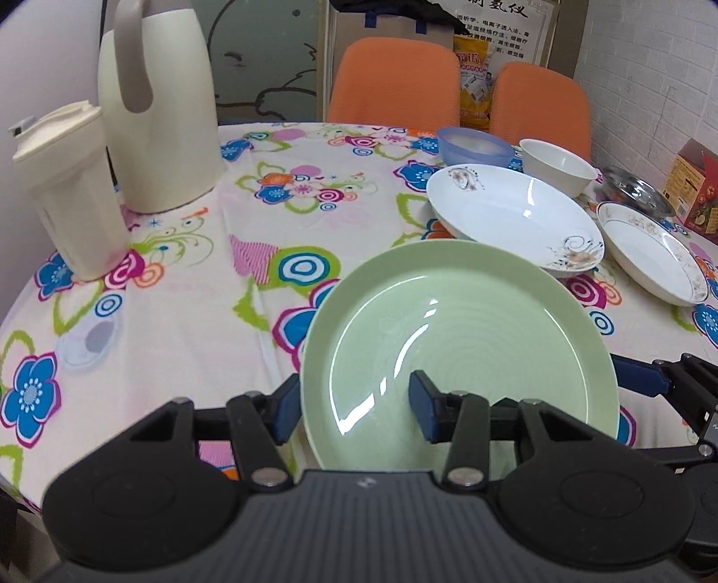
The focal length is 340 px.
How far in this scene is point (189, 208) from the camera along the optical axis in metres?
0.29

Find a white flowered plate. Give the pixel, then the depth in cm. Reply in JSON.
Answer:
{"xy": [512, 215], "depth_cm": 31.9}

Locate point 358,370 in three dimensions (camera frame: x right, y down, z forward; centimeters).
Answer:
(-0.5, 3.3, 15.0)

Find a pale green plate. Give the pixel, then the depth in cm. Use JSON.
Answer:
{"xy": [458, 323], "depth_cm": 16.5}

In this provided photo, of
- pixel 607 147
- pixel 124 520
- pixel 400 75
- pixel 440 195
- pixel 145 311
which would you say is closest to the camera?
pixel 124 520

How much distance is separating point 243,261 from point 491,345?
186mm

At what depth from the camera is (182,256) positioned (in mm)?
244

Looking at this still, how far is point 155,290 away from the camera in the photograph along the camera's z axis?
215 millimetres

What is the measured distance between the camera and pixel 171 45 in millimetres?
188

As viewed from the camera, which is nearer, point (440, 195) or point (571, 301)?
point (571, 301)

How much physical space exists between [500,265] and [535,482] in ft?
0.45

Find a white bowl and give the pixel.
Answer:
(557,166)

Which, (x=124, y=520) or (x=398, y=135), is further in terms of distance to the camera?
(x=398, y=135)

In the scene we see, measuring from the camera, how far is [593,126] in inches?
37.11

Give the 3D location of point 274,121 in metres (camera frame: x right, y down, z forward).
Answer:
(-0.435, -0.808, 1.330)

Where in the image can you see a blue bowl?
(476, 146)

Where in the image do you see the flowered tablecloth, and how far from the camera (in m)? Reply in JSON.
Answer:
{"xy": [189, 287], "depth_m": 0.221}

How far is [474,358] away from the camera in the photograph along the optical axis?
0.518ft

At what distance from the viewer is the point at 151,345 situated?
0.18 meters

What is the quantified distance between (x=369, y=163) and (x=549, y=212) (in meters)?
0.21

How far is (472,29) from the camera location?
0.95 meters

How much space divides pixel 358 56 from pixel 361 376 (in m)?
0.91

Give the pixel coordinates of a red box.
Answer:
(696,189)
